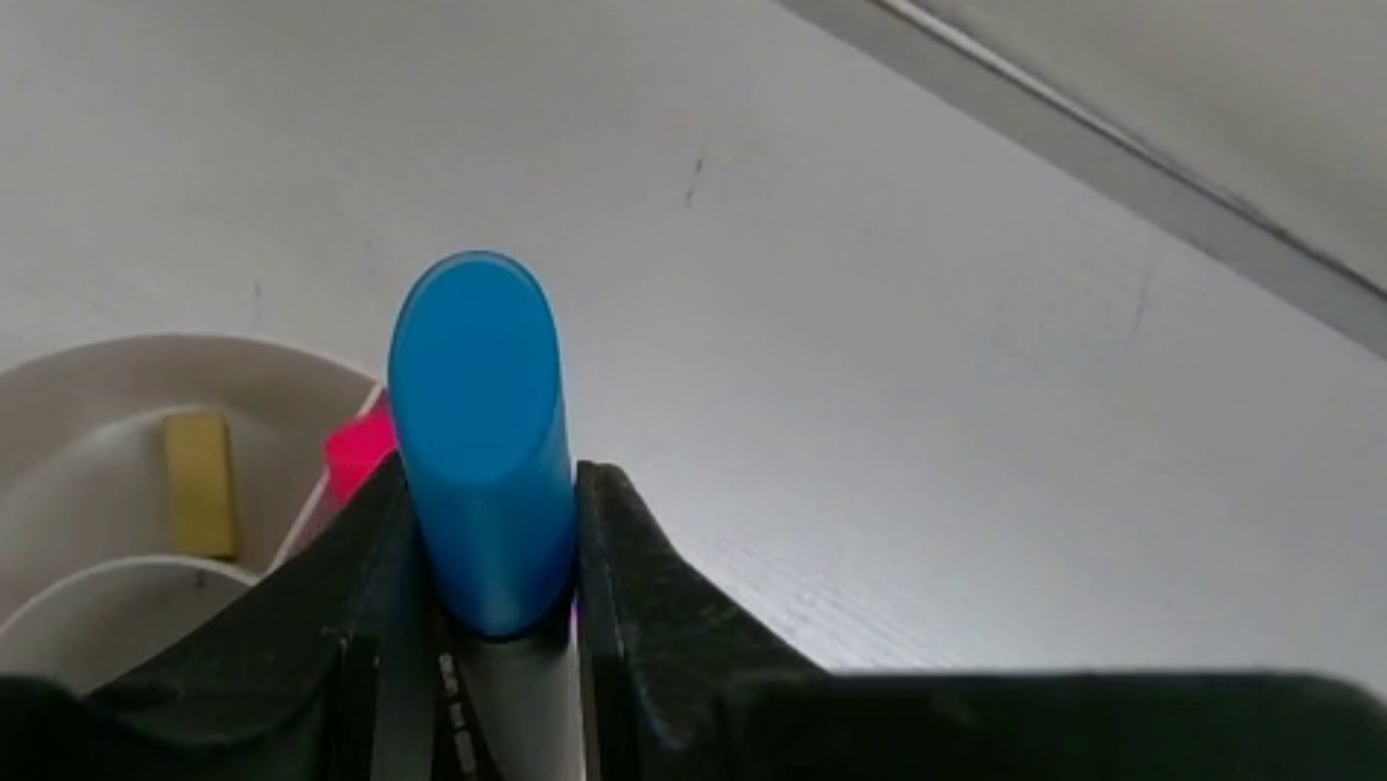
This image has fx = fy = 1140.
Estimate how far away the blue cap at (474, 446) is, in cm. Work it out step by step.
True size ≈ 1.5 cm
Endpoints: (402, 455), (568, 436)
Apparent size = √((568 − 402)² + (455 − 436)²) = 167 px
Distance = focal length × true size ÷ apparent size = 1140 × 1.5 ÷ 167 = 10.2 cm
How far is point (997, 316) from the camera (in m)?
0.35
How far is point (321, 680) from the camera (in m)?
0.08
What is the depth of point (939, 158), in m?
0.36
